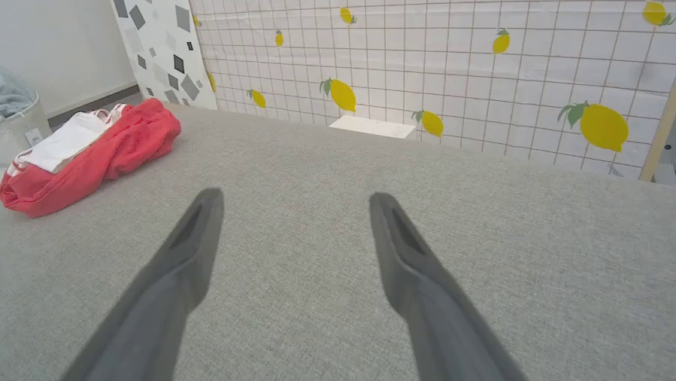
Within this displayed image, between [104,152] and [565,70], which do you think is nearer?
[104,152]

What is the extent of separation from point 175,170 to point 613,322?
0.399 metres

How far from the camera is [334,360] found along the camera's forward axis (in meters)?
0.217

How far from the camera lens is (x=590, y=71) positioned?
2.411 ft

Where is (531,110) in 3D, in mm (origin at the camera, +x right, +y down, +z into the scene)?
(399, -168, 823)

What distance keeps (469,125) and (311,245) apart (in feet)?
2.369

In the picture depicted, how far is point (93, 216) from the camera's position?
1.164ft

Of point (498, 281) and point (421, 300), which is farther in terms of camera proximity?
point (498, 281)

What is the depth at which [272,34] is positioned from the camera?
1054 mm

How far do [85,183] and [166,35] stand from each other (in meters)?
1.150

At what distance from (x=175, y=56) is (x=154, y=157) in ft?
3.557

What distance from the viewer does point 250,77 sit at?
119.3 cm

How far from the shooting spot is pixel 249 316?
9.56 inches

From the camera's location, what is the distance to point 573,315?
235 mm

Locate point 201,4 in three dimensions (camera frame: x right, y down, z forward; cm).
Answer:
(-44.2, -61.1, 113.2)

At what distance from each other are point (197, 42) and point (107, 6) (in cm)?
87.3

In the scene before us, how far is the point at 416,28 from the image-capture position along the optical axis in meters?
0.846

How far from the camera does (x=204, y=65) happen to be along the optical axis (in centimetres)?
128.1

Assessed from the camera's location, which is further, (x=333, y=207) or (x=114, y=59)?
(x=114, y=59)

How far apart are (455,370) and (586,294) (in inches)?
8.80

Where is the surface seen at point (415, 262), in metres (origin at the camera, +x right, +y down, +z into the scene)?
(0.017, 0.016, 0.087)

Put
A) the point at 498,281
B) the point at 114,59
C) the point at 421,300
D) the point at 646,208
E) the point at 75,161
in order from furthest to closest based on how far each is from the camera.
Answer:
the point at 114,59 > the point at 75,161 > the point at 646,208 > the point at 498,281 > the point at 421,300

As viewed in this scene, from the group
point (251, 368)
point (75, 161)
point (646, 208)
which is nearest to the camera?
point (251, 368)
